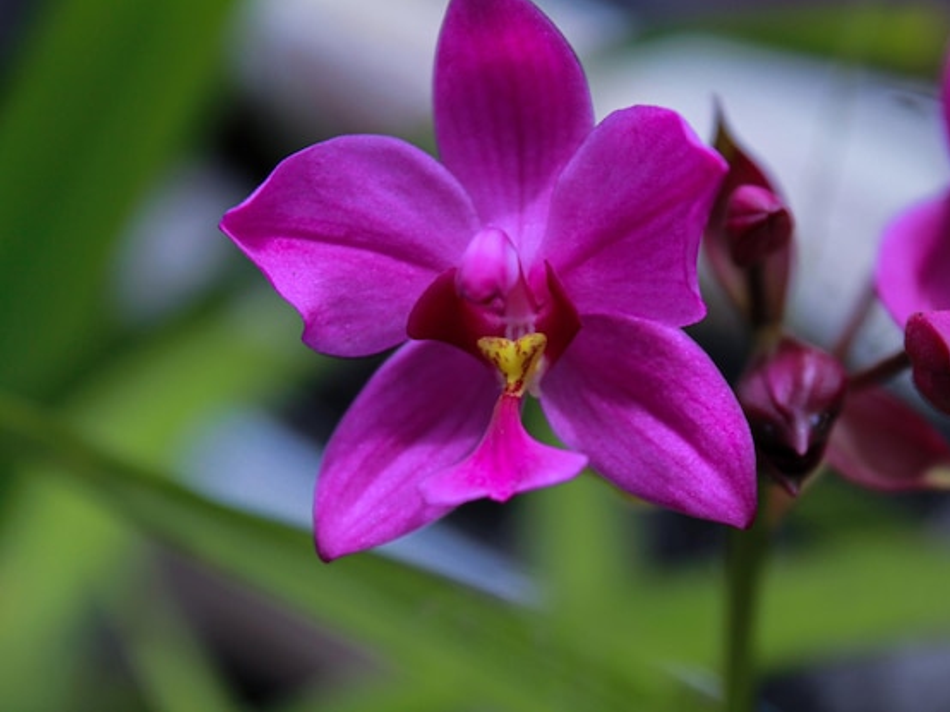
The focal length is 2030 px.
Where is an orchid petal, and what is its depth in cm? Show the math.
Location: (354, 235)
Edges: (264, 273), (463, 194)
Size in pixels = sqrt((463 - 264)^2 + (273 - 194)^2) = 214 px
Actual size ≈ 1.6 cm
Depth = focal length * actual size / size in pixels = 2030 * 1.6 / 214 = 15.2 cm
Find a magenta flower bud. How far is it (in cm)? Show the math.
Location: (793, 407)
Edges: (786, 488), (798, 342)
Size in pixels = sqrt((798 - 786)^2 + (488 - 342)^2) = 146 px
Actual size ≈ 1.1 cm
Depth = focal length * actual size / size in pixels = 2030 * 1.1 / 146 = 15.3 cm
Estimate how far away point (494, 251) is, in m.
0.154
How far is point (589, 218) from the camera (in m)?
0.152
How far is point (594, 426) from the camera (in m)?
0.156
